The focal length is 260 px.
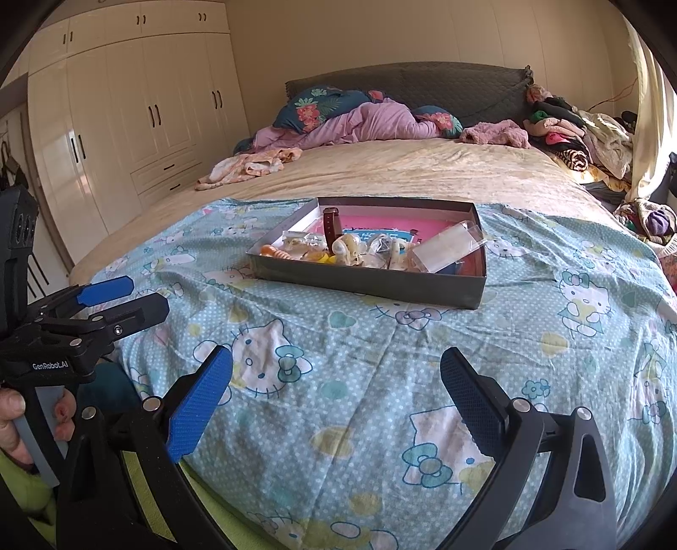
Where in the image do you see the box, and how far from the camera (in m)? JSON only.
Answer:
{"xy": [367, 283], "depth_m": 0.286}

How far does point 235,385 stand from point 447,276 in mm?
234

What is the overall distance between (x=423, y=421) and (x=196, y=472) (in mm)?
215

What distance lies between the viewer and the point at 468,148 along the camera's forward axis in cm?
102.1

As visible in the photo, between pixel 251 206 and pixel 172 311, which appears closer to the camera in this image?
pixel 172 311

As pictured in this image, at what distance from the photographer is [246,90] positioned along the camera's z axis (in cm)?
229.9

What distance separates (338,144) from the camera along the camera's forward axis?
144.4 centimetres

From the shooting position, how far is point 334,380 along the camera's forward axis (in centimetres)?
21.7

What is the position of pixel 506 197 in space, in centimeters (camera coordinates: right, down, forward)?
(40.8, -19.3, 50.4)

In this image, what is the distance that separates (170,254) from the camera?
1.610 ft

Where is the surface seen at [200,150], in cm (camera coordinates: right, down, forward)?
(-137.3, -128.6, 214.4)

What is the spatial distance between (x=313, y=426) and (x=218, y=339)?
0.16 meters

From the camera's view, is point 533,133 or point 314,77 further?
point 314,77

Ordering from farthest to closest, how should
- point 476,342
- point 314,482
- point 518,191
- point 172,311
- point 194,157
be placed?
1. point 194,157
2. point 518,191
3. point 172,311
4. point 476,342
5. point 314,482

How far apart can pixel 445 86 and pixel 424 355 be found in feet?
6.83

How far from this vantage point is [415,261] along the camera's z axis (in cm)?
27.4

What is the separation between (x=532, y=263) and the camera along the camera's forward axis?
28.6 centimetres

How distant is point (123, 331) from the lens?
4.13 inches
